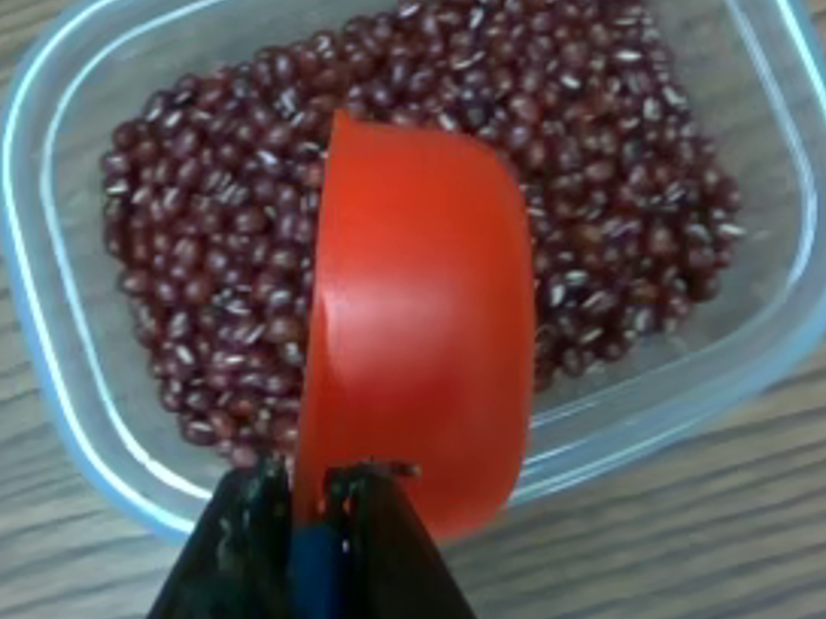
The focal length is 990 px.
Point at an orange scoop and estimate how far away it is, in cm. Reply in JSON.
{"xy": [420, 317], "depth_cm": 12.4}
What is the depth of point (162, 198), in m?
0.217
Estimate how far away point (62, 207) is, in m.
0.199
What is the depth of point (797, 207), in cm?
18.9
